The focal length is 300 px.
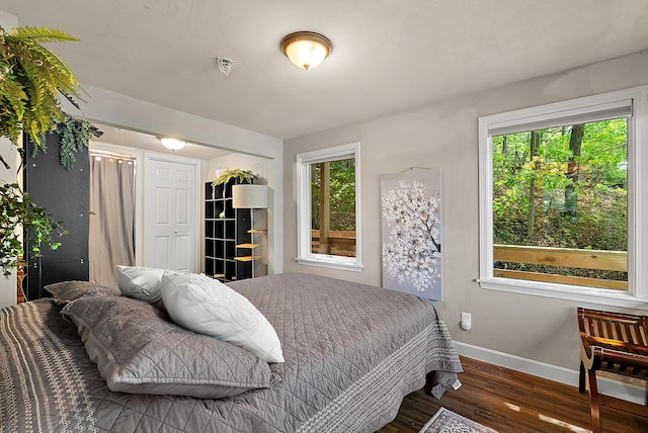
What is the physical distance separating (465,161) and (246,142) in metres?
2.59

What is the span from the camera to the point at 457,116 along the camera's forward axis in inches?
113

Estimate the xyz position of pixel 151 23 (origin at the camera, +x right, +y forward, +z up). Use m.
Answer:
(-1.00, 1.76, 1.12)

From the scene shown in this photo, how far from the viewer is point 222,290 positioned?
1.28 metres

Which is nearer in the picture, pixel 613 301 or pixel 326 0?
pixel 326 0

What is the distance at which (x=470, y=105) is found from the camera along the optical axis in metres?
2.80

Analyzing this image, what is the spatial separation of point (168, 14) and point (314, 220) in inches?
114

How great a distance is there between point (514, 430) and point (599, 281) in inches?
53.9

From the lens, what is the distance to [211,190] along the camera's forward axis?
546 cm

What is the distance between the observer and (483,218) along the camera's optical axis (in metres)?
2.73

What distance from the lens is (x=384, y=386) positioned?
5.08ft

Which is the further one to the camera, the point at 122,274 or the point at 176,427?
the point at 122,274

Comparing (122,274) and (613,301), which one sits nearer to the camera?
(122,274)

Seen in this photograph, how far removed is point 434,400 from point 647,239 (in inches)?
72.4

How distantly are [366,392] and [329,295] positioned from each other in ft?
2.87

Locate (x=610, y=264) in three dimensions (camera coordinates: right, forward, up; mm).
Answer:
(2200, 2340, -370)

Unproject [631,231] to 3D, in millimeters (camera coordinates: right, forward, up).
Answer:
(2171, 2148, -104)

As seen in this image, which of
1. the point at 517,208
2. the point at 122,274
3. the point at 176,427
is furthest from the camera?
the point at 517,208

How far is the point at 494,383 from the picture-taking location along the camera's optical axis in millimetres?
2377

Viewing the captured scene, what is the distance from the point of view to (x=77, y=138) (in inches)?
107

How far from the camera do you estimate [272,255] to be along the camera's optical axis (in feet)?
14.3

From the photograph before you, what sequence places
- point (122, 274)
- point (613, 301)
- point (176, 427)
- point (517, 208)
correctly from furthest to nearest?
point (517, 208), point (613, 301), point (122, 274), point (176, 427)

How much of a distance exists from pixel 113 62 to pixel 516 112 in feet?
10.4
